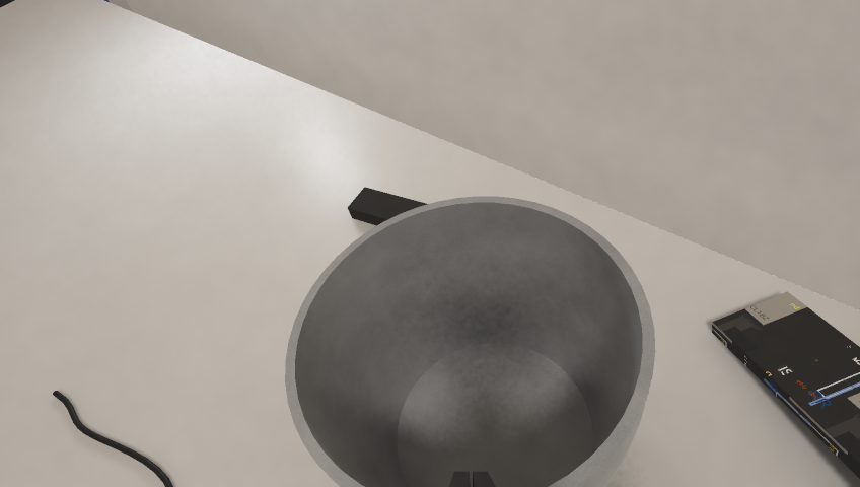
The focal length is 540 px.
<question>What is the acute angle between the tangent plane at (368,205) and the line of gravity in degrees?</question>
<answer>90</answer>
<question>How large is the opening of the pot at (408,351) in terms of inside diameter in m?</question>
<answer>0.158</answer>
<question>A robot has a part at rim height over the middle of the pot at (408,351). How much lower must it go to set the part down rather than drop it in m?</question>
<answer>0.120</answer>
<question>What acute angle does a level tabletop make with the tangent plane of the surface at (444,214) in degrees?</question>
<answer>89</answer>
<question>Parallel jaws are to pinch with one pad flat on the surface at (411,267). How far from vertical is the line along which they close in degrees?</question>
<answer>84</answer>
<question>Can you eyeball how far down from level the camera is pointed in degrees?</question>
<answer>47</answer>
